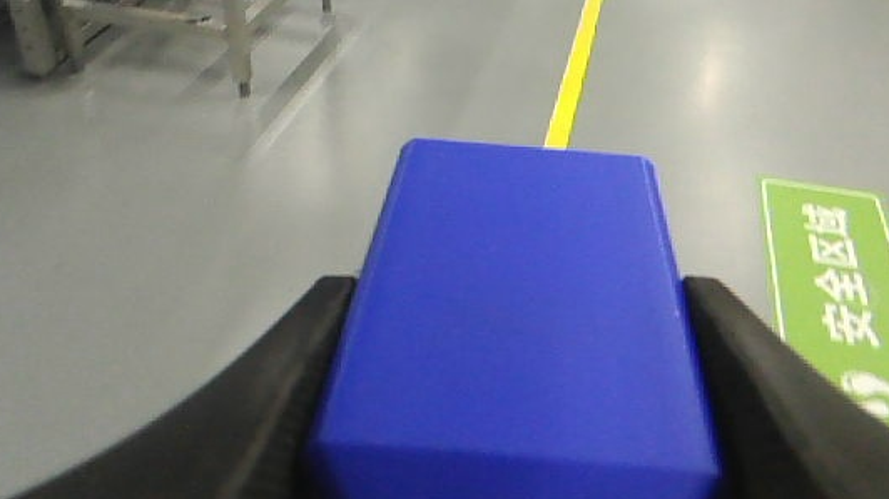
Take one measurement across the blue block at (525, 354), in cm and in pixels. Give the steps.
Physical span ≈ 4.5 cm
Endpoints: (343, 341), (698, 368)
Span in the image = sqrt((698 - 343)^2 + (368 - 341)^2) = 356 px
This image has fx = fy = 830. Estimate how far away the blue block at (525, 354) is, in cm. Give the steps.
Depth = focal length * physical span / span in the image = 830 * 4.5 / 356 = 10.5 cm
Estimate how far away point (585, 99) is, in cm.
222.0
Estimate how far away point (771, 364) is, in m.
0.094
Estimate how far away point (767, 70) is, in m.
2.429
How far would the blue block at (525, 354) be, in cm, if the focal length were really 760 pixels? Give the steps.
Depth = focal length * physical span / span in the image = 760 * 4.5 / 356 = 9.6 cm
